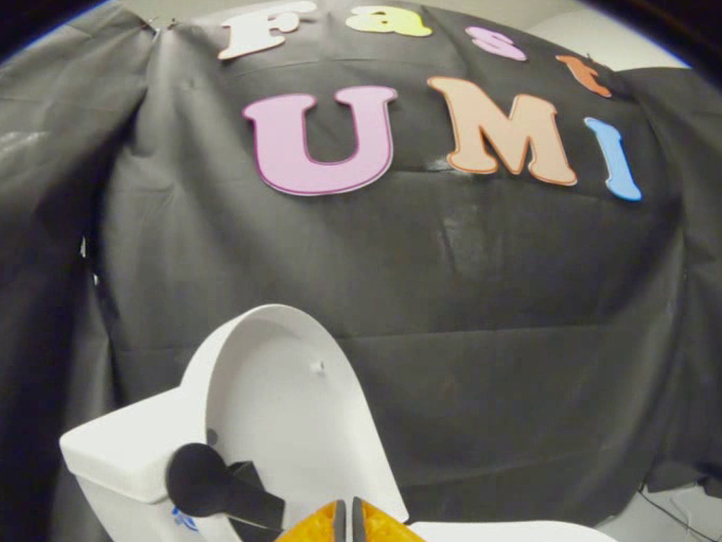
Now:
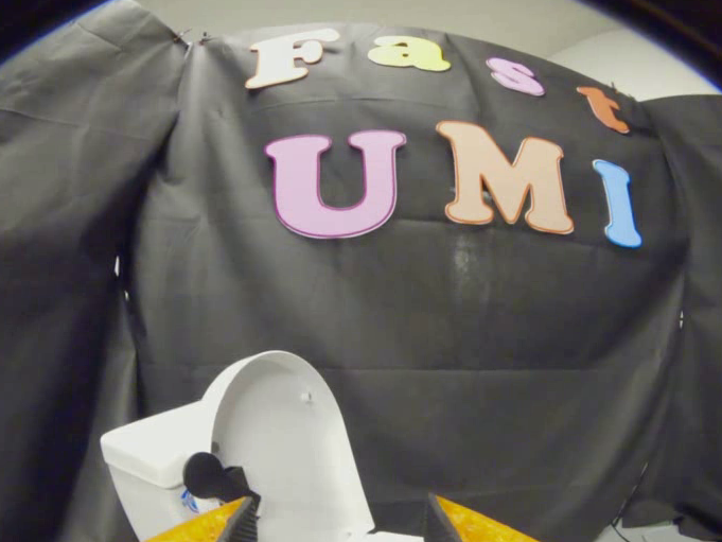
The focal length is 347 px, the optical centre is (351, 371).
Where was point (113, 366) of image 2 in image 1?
[84, 357]
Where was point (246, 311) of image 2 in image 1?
[232, 280]
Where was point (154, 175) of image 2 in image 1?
[121, 149]
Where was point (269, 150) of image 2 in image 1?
[248, 112]
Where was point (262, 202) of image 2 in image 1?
[243, 163]
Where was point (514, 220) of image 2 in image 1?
[518, 170]
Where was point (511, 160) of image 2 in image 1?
[507, 114]
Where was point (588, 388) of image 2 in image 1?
[607, 346]
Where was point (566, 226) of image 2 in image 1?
[569, 178]
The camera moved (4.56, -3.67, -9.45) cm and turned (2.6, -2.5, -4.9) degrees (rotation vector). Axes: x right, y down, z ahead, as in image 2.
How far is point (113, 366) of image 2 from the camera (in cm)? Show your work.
In image 1: (84, 357)
Lens distortion: too large to triangulate
Estimated depth ≈ 61.4 cm
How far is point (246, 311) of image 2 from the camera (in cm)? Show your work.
In image 1: (232, 280)
Lens distortion: too large to triangulate
Estimated depth ≈ 72.8 cm
